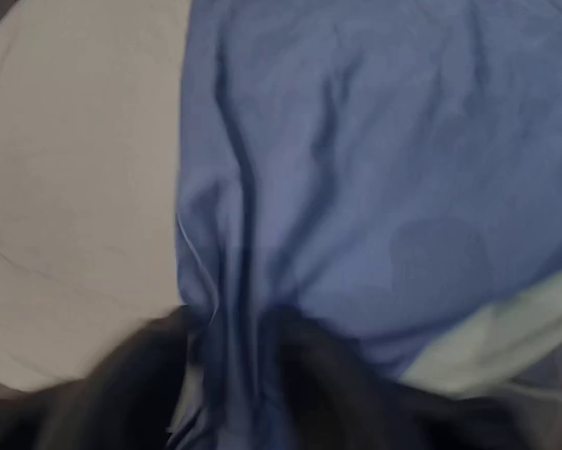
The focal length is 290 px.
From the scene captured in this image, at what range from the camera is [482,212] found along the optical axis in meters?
0.146

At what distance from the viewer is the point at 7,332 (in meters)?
0.146

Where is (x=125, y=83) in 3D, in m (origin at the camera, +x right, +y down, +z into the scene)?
(-0.139, -0.126, 0.216)

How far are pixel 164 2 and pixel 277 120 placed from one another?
0.834 feet

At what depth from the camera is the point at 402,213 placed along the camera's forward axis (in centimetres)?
15.3

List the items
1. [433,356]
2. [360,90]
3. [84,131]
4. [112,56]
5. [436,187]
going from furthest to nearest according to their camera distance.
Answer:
1. [112,56]
2. [84,131]
3. [360,90]
4. [436,187]
5. [433,356]

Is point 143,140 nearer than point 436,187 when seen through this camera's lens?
No

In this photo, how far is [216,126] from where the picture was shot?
0.180 meters

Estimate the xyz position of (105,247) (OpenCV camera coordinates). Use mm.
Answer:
(-112, 18, 167)

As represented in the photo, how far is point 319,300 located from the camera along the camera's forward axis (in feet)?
0.481

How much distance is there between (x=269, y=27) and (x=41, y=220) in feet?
0.826

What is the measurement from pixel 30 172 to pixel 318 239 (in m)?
0.252

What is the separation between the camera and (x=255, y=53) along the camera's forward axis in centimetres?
20.4

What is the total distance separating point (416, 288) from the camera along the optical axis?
13.9cm

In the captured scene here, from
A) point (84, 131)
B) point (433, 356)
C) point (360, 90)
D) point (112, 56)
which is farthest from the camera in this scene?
point (112, 56)

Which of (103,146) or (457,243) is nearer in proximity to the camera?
(457,243)

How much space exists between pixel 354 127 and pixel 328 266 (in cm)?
8.7

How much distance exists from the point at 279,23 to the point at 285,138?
0.125 metres

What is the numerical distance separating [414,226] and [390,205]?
0.018 meters

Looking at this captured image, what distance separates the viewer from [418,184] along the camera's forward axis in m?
0.158

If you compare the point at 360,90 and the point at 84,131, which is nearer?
the point at 360,90

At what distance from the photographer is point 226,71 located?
201mm

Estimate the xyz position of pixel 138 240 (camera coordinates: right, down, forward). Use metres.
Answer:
(-0.087, 0.012, 0.166)
